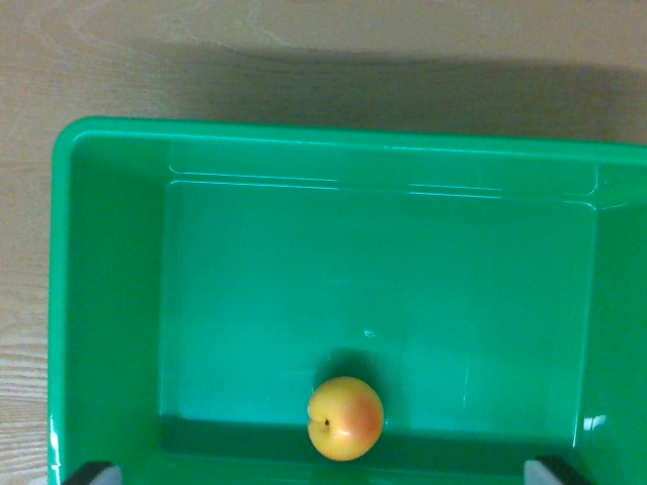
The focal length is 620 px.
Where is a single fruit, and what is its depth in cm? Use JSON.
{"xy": [346, 418], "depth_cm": 46.0}
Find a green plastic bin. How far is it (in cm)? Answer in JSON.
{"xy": [106, 303], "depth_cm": 42.9}
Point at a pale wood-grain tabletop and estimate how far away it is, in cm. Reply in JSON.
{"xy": [303, 52], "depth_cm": 49.0}
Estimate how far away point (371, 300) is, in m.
0.50
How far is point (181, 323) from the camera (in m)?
0.51
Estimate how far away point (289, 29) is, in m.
0.49
